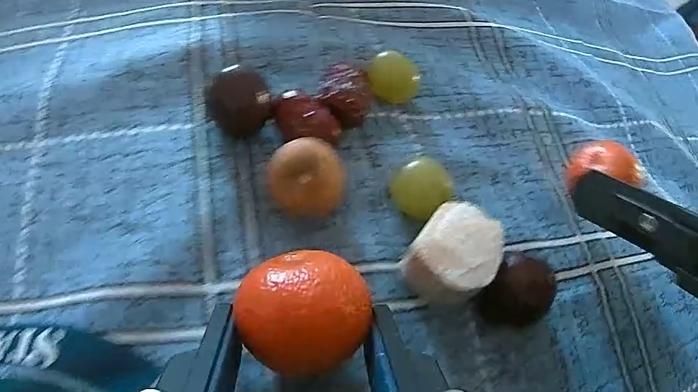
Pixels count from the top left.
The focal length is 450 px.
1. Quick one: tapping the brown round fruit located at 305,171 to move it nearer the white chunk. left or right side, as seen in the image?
Left
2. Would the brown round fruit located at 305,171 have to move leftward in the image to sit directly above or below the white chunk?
No
